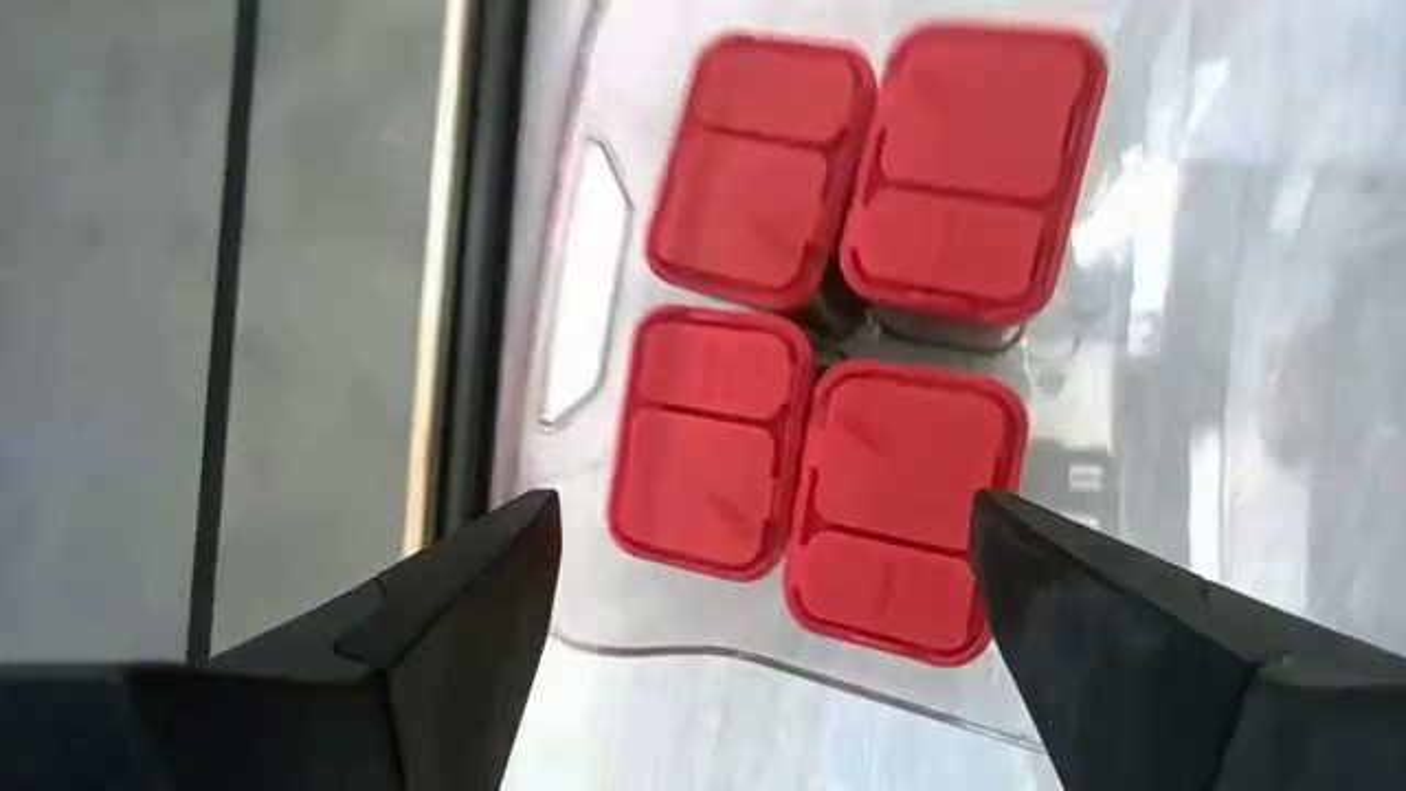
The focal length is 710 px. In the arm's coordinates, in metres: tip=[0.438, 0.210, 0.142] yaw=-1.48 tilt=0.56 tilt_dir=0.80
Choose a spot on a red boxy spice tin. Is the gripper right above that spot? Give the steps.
Red boxy spice tin: pixel (719, 363)
Spot straight below the gripper: (849, 499)
Gap right in the image ~ -0.030 m
Gap up in the image ~ 0.033 m
Image right, in the arm's axes = (cos(yaw), sin(yaw)) = (cos(-1.48), sin(-1.48)) = (0.091, -0.996)
Image up, in the arm's axes = (-sin(yaw), cos(yaw)) = (0.996, 0.091)
Move = gap right * image right + gap up * image up = -0.030 * (0.091, -0.996) + 0.033 * (0.996, 0.091) = (0.030, 0.033) m
New position = tip + move = (0.438, 0.210) + (0.030, 0.033) = (0.468, 0.243) m
Distance to move = sqrt(0.030**2 + 0.033**2) = 0.045 m
Lined up (within 0.02 m)? 0.045 >= 0.02, so no
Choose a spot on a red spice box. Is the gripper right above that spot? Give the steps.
Red spice box: pixel (914, 438)
Spot straight below the gripper: (849, 499)
Gap right in the image ~ 0.015 m
Gap up in the image ~ 0.014 m
Image right, in the arm's axes = (cos(yaw), sin(yaw)) = (cos(-1.48), sin(-1.48)) = (0.091, -0.996)
Image up, in the arm's axes = (-sin(yaw), cos(yaw)) = (0.996, 0.091)
Move = gap right * image right + gap up * image up = 0.015 * (0.091, -0.996) + 0.014 * (0.996, 0.091) = (0.015, -0.014) m
New position = tip + move = (0.438, 0.210) + (0.015, -0.014) = (0.453, 0.196) m
Distance to move = sqrt(0.015**2 + (-0.014)**2) = 0.021 m
Lined up (within 0.02 m)? 0.021 >= 0.02, so no
